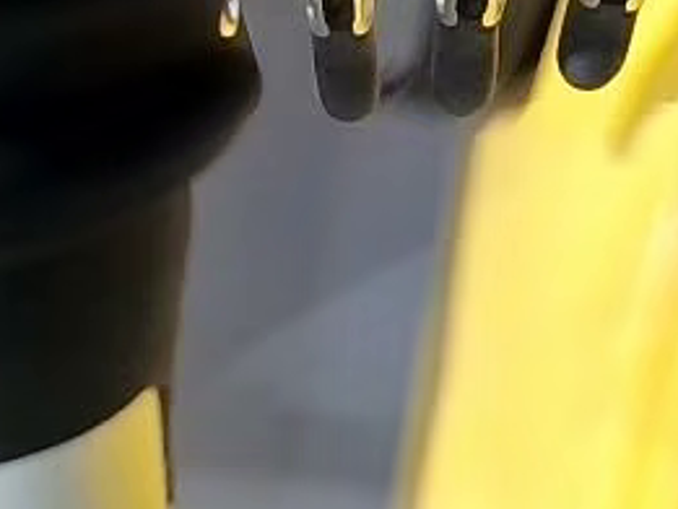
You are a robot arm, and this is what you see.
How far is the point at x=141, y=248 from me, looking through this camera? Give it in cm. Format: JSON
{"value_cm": 7.8}
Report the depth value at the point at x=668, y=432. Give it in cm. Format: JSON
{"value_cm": 18.3}
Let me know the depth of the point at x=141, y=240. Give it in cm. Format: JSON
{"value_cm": 7.7}
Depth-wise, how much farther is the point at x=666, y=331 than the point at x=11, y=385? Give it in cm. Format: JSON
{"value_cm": 10.8}
